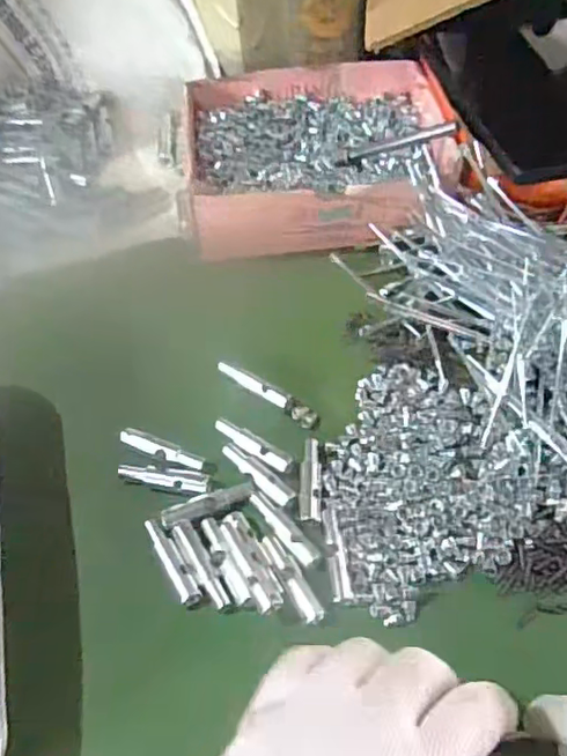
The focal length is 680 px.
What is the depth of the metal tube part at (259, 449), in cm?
38.2
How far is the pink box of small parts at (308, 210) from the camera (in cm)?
47.9
